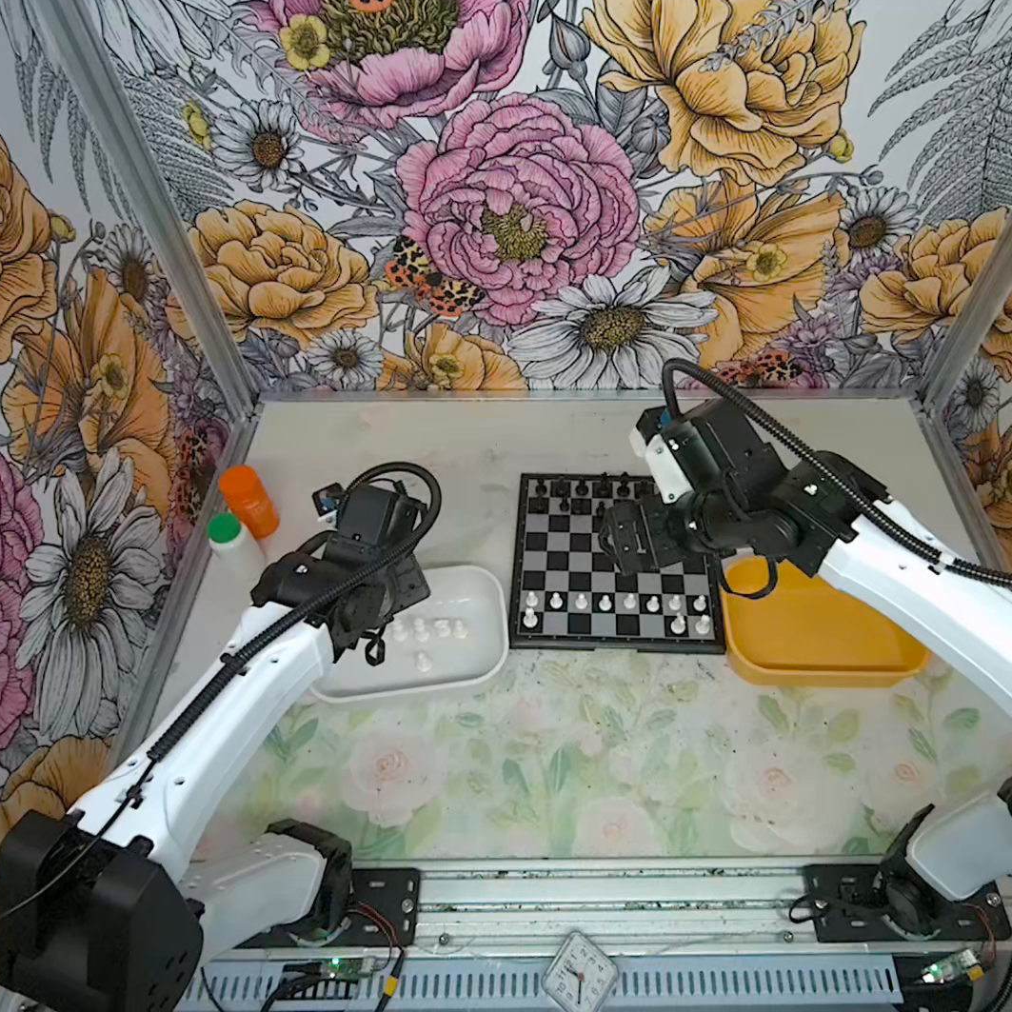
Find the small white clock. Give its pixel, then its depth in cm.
(579, 977), 69.5 cm
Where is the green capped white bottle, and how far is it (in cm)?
(231, 552), 95.2 cm
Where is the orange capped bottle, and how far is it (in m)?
(243, 486), 0.987 m
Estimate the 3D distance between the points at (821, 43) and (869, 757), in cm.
85.5
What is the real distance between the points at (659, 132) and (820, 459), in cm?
59.7
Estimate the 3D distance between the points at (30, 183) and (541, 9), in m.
0.60
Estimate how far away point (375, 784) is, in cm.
83.5
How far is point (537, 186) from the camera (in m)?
1.00
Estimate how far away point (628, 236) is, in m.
1.06
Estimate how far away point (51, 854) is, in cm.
39.5
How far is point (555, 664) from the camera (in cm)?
93.0
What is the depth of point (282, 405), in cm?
126.1
